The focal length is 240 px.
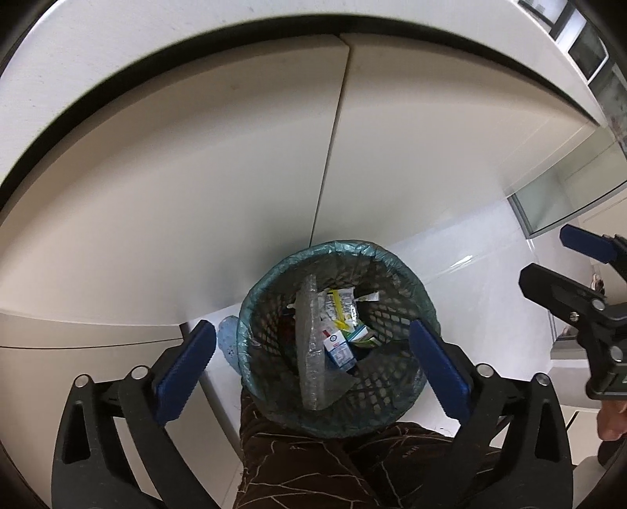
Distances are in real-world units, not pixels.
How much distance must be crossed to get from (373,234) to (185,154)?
406mm

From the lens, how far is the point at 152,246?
0.18 metres

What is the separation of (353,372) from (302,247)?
0.28 m

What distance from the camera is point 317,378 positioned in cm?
34.2

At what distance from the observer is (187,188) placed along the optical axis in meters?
0.14

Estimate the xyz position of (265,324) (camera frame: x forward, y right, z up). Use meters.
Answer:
(0.369, -0.072, -0.106)

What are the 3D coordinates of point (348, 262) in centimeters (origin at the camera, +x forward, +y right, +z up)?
(36.2, 5.6, -0.8)

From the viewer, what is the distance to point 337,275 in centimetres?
41.2

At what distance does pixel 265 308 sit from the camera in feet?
1.15

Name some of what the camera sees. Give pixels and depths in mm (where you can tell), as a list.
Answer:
- small carton (340, 349): 457 mm
- clear plastic sheet (312, 352)
- lined mesh bin (425, 309)

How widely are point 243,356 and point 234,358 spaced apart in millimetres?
474

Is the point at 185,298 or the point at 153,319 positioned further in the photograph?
the point at 153,319

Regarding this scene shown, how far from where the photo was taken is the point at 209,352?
0.10 meters

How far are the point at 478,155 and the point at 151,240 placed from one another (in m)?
0.39

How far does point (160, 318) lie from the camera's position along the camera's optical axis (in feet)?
1.60

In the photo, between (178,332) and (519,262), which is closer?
(178,332)

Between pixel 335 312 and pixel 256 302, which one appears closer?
pixel 256 302

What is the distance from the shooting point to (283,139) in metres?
0.13
